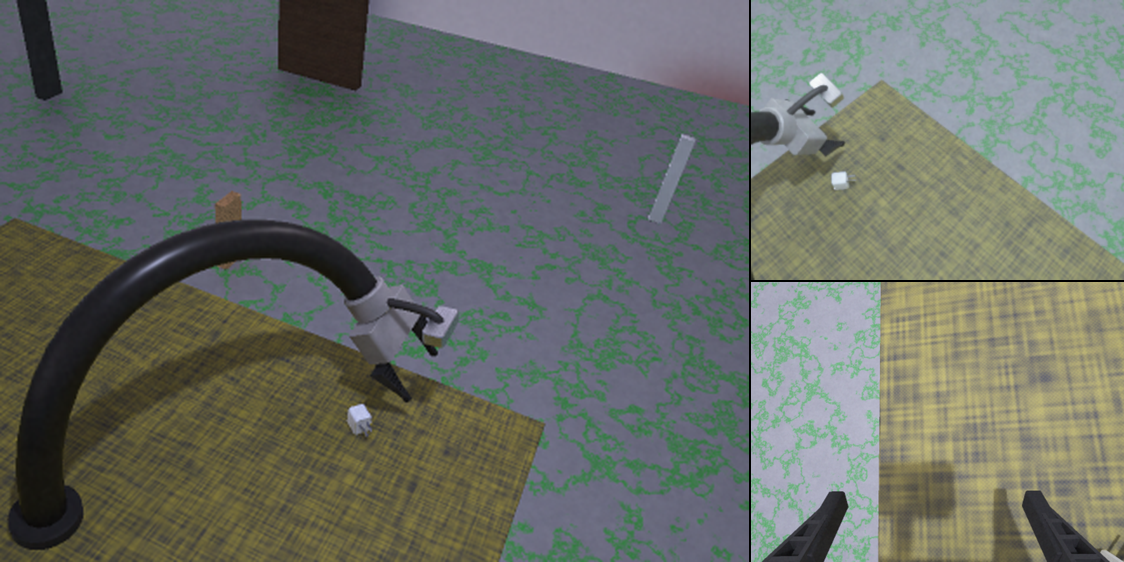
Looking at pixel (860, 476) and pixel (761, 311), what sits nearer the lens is pixel (860, 476).
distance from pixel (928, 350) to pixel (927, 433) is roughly 0.073 m
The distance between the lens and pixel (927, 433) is 0.174 m.
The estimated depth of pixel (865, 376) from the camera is 1.105 m.
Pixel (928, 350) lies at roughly 0.187 m from the camera.
